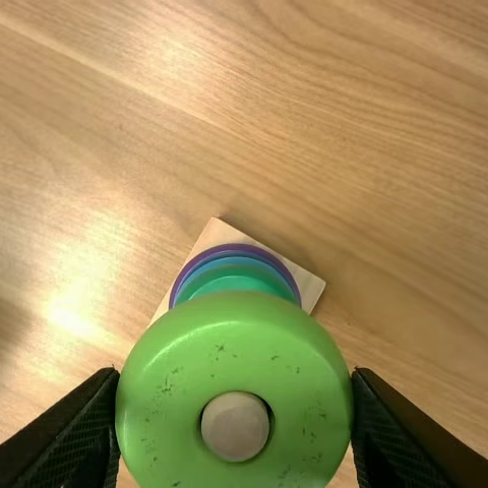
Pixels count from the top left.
Operator: I want to know how far the peg is from the camera. Answer in a sentence.
Robot: The camera is 3.1 inches from the peg.
Operator: In the real world, how wide is the peg? Answer in a sentence.
Robot: I'd put it at 0.5 inches.
